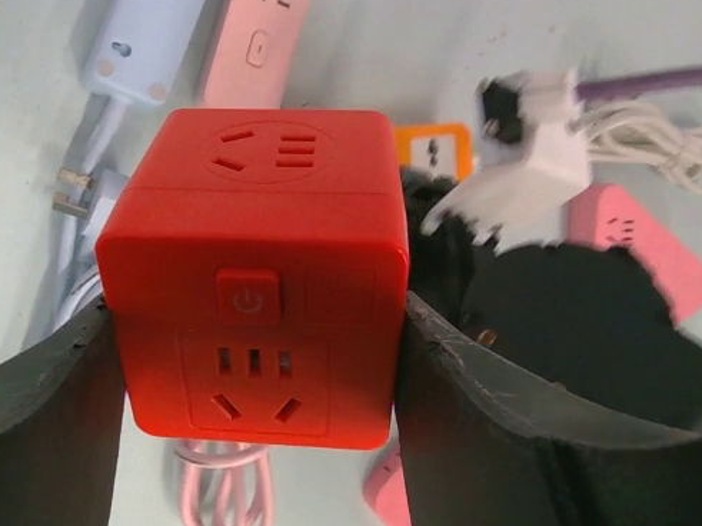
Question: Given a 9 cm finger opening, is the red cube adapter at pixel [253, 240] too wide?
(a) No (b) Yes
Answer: (a) No

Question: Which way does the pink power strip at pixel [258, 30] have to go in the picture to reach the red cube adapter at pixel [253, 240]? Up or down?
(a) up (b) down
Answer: (b) down

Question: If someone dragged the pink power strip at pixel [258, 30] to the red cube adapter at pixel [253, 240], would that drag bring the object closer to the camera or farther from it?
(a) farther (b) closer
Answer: (b) closer

